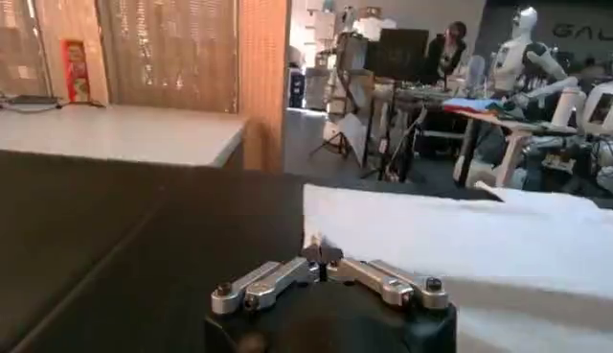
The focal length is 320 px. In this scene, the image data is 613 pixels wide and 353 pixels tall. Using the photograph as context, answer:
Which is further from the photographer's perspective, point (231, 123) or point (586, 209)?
point (231, 123)

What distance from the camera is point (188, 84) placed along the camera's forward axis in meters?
1.31

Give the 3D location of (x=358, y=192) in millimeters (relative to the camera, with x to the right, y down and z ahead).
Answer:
(97, 28, 561)

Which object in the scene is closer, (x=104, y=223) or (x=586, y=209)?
(x=104, y=223)

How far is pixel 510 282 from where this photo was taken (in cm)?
34.6

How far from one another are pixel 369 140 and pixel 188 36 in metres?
2.75

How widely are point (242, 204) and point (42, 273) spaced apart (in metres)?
0.25

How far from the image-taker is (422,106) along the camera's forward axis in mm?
2297

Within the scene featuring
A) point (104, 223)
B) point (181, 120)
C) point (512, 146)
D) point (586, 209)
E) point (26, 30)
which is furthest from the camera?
point (512, 146)

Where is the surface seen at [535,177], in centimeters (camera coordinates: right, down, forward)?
(215.2, 1.1, 291.5)

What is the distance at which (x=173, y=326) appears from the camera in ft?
0.89

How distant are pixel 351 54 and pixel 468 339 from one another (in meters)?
3.48

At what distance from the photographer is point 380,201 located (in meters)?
0.53

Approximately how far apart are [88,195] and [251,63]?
2.713 ft

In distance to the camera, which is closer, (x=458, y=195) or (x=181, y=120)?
(x=458, y=195)

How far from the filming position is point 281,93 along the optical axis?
1.02 metres

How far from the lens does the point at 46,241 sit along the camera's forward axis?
1.218 feet

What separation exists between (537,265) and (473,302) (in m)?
0.14

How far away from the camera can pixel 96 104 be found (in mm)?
1171

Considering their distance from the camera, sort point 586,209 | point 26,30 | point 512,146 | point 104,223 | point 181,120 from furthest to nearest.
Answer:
point 512,146
point 26,30
point 181,120
point 586,209
point 104,223

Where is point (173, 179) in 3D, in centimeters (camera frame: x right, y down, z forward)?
(-23.4, 0.6, 56.7)

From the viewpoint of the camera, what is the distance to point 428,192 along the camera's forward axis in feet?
1.91

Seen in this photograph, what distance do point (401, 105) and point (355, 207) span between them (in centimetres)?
223.4
